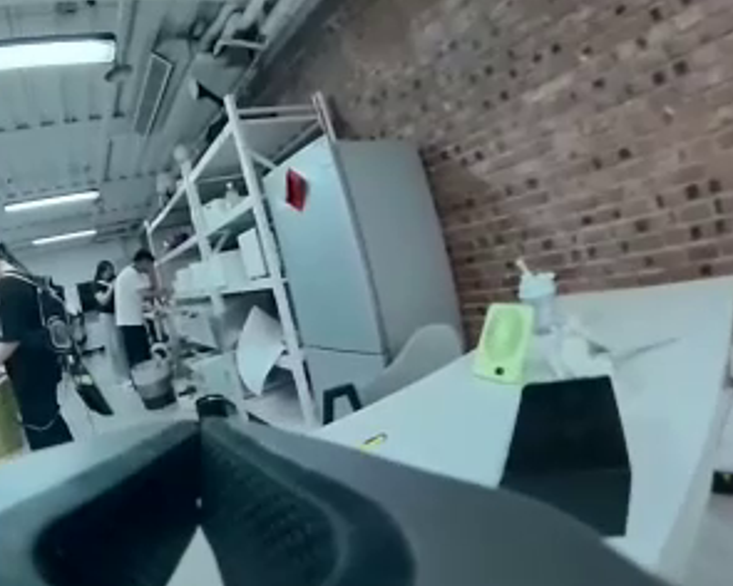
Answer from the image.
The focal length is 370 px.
The distance between the lens and the surface at column 291, row 244 is 1.7 m.
The estimated depth of the surface at column 232, row 88 from the camera is 2.6 m.
In this image, the depth of the surface at column 227, row 11 is roughly 1.8 m.
The surface at column 480, row 31 appears at a camera distance of 1.4 m.
The distance from the camera to the surface at column 3, row 68 is 1.1 m.
The surface at column 513, row 463 has a depth from the camera of 0.5 m.
